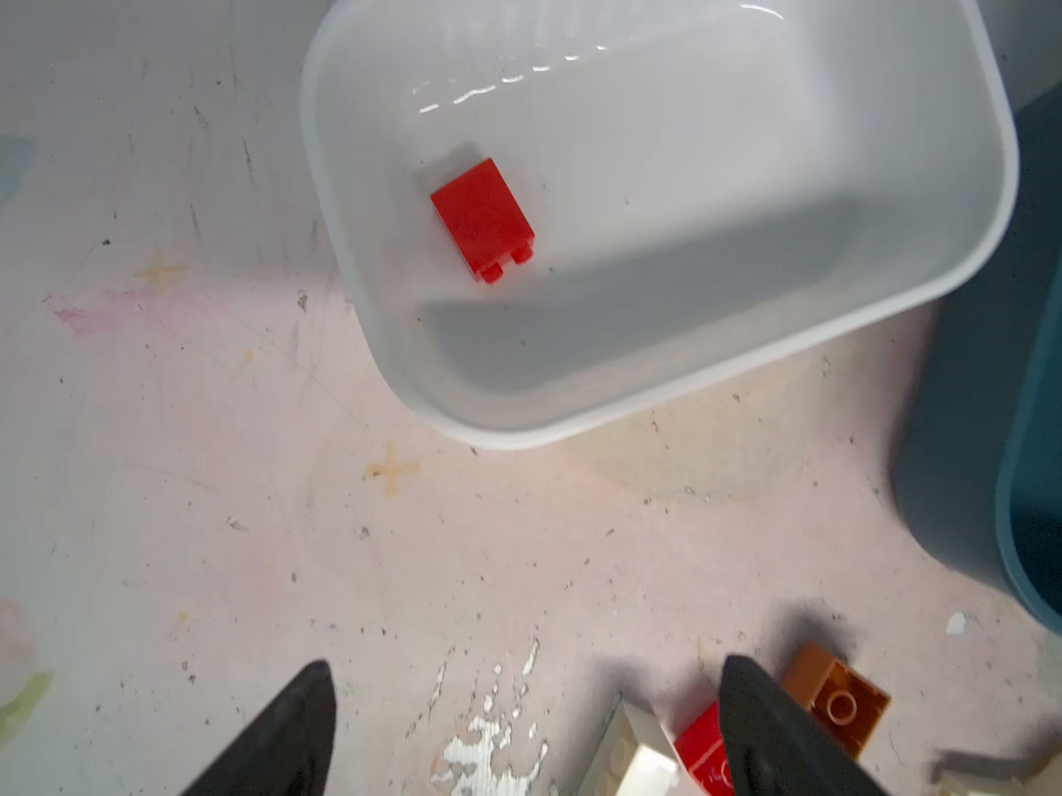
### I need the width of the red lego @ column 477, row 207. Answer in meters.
0.031 m

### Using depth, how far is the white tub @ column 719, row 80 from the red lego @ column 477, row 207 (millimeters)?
135 mm

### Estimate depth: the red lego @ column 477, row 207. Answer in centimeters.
22.1 cm

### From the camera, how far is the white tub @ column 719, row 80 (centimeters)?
24.4 cm

